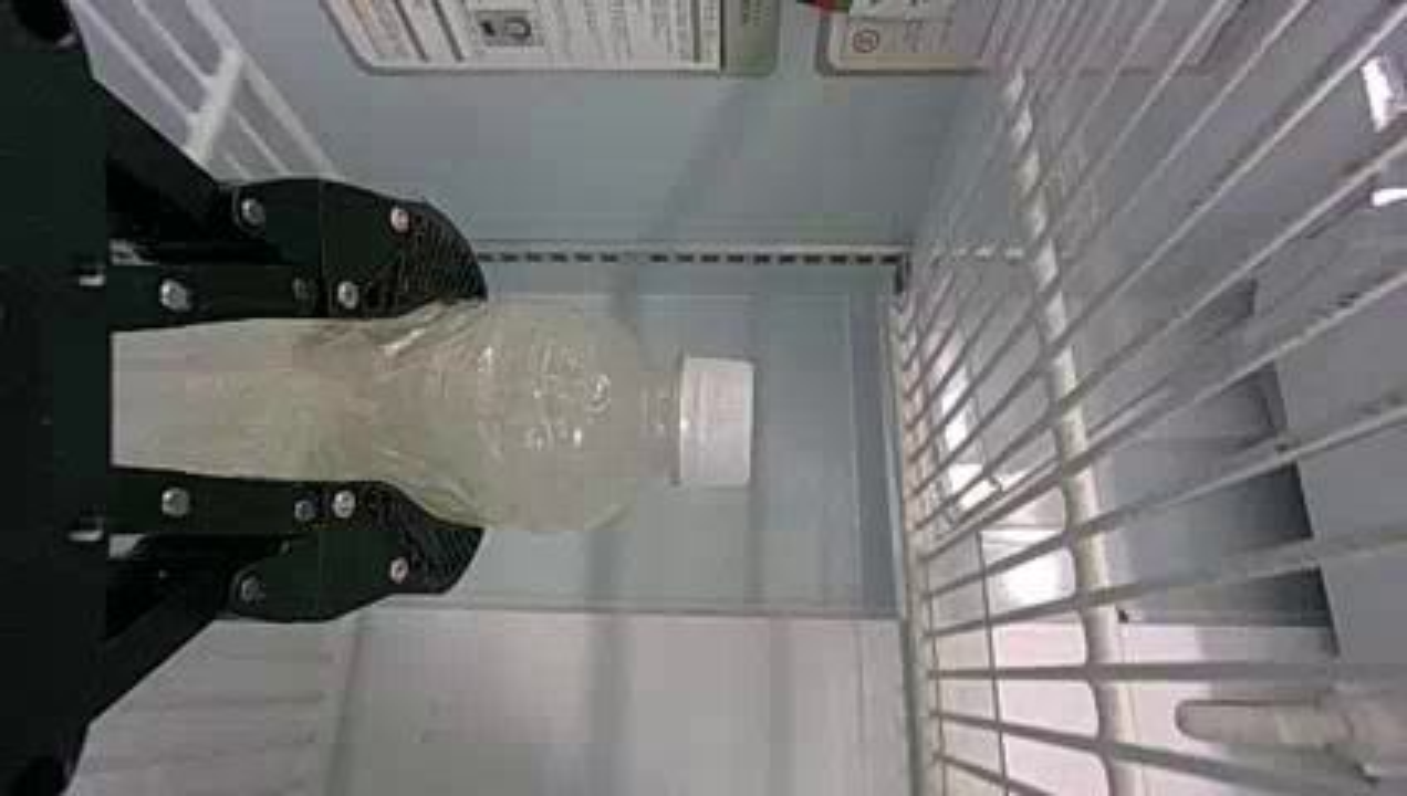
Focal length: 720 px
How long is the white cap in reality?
around 1.1 in
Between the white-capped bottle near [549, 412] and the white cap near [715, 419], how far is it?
around 1.5 in
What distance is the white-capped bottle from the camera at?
around 5.9 in
